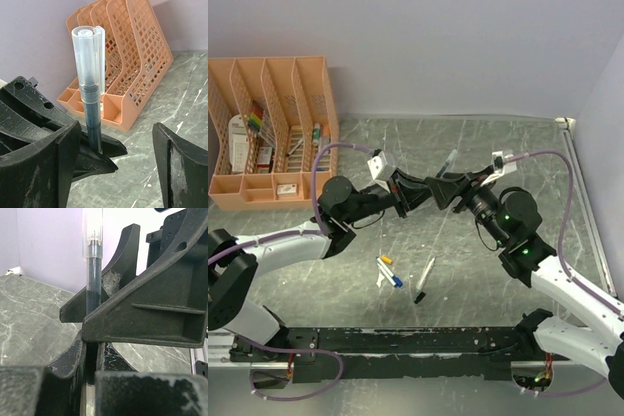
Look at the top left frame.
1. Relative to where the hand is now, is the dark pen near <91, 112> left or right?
left
